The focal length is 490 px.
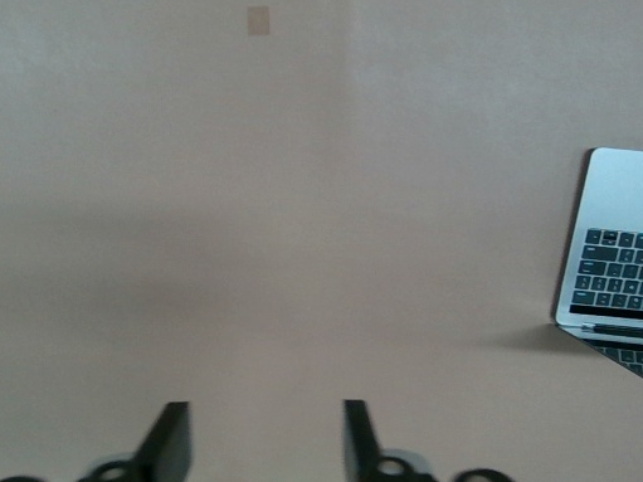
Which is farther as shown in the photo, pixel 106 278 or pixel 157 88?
pixel 106 278

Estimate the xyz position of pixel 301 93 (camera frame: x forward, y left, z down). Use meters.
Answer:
(0.536, 0.023, -0.162)

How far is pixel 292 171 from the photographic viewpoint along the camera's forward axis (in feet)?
1.822

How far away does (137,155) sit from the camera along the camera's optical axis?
0.549 meters

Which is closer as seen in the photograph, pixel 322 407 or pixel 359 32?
pixel 359 32

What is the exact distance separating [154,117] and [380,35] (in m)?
0.265

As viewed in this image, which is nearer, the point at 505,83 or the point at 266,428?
the point at 505,83

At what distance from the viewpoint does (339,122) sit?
1.785ft

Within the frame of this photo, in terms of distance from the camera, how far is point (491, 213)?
1.867 feet

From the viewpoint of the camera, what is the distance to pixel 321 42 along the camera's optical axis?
1.721ft

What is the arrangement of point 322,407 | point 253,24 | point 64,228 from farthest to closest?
point 322,407
point 64,228
point 253,24

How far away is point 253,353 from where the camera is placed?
1.987 feet

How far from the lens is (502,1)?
0.518 metres

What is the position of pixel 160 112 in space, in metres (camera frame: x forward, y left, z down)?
(0.539, 0.181, -0.144)

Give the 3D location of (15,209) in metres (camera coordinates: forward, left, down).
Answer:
(0.561, 0.365, -0.038)

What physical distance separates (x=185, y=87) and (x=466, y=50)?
30.8cm

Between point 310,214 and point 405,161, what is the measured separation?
124 mm

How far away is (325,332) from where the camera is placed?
0.600 metres

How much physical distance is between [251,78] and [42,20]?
0.779 feet

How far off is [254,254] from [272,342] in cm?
11.4

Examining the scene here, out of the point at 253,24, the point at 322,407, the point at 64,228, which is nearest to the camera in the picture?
the point at 253,24

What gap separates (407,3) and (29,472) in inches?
29.95

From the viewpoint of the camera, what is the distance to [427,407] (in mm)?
624
